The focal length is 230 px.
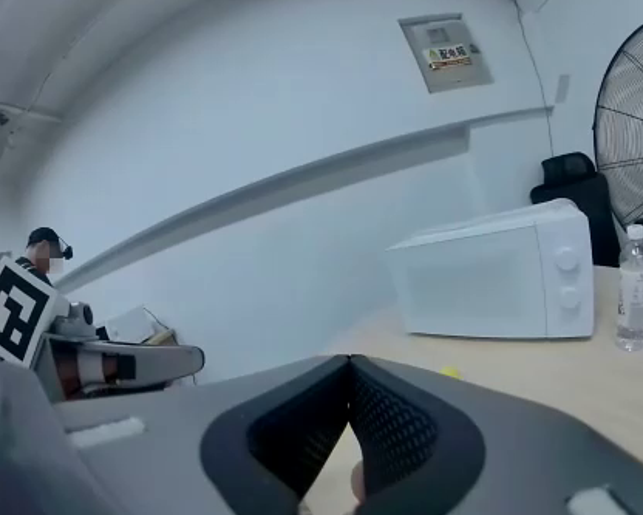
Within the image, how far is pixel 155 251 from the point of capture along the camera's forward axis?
163.5cm

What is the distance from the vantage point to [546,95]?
844mm

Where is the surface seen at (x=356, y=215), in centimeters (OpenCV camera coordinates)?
(20.3, -24.7, 134.3)

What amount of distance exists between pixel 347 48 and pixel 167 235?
1729 mm

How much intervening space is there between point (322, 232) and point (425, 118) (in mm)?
883

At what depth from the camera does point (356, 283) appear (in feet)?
4.60

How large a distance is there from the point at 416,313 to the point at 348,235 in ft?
2.78

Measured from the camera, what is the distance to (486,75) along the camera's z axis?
0.94 m

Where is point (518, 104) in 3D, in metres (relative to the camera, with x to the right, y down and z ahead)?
(1.141, -0.907, 0.917)

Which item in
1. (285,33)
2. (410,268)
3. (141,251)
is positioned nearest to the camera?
(410,268)

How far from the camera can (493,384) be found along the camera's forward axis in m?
0.33

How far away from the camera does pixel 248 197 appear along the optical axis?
56.80 inches

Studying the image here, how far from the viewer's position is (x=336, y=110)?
3.706 feet

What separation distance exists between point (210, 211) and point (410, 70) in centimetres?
151.3

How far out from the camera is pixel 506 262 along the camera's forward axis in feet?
1.23

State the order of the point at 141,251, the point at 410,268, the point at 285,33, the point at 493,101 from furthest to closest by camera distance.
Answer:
the point at 141,251 → the point at 285,33 → the point at 493,101 → the point at 410,268

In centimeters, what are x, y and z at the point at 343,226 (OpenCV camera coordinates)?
(13.1, -18.4, 136.5)

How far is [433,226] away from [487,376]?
3.502ft

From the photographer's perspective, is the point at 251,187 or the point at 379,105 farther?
the point at 251,187

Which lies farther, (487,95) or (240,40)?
(240,40)

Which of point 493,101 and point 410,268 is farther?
point 493,101

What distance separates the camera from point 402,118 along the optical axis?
1.07 meters

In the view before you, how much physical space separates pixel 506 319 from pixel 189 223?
1787 mm
